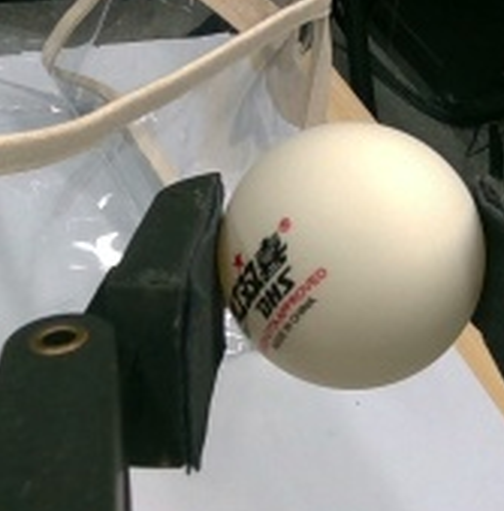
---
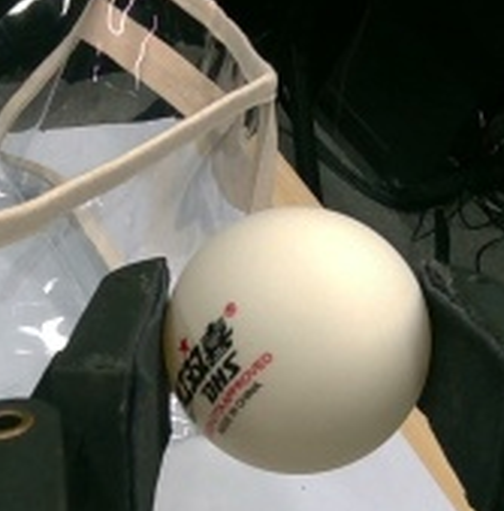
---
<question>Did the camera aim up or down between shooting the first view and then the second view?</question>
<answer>up</answer>
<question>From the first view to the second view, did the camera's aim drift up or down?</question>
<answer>up</answer>
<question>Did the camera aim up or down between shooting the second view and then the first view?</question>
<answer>down</answer>
